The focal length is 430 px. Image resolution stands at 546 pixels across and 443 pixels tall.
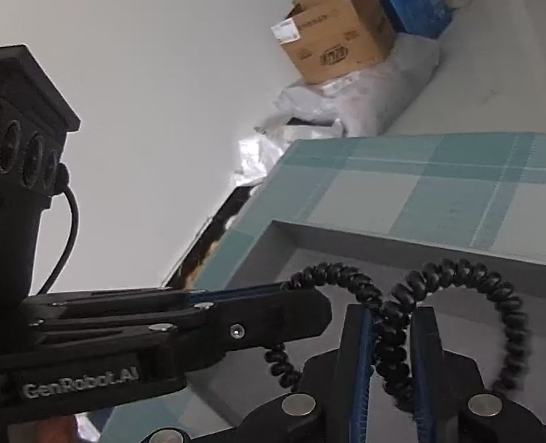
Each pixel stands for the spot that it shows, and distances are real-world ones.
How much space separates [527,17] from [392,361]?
1.358 metres

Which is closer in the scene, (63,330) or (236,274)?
(63,330)

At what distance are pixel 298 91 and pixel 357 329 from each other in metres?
1.177

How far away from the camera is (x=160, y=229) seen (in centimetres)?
112.7

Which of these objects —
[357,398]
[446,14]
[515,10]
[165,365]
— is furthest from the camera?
[446,14]

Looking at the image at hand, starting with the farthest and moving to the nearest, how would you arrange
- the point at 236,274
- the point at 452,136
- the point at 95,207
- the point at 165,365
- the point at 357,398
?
1. the point at 95,207
2. the point at 452,136
3. the point at 236,274
4. the point at 165,365
5. the point at 357,398

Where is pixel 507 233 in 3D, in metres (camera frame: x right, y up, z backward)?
(0.123, -0.007, -0.206)

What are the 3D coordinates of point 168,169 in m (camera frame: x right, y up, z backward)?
(-0.278, 0.130, -1.114)

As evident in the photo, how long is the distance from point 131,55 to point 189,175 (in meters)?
0.351

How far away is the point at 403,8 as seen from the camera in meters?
1.144

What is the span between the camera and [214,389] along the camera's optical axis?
0.212 metres

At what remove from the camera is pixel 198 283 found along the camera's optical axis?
0.355 meters

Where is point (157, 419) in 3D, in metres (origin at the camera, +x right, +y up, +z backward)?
(-0.090, -0.139, -0.283)

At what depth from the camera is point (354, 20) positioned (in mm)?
1014

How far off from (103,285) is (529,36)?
4.390ft

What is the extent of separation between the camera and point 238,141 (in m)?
1.215

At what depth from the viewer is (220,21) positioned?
111.0 cm

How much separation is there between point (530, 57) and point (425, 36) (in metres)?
0.379

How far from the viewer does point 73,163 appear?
96.7cm

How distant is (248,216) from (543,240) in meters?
0.242

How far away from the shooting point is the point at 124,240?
1.073m

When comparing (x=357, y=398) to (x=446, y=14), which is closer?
(x=357, y=398)

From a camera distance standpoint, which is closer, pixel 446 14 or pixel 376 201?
pixel 376 201
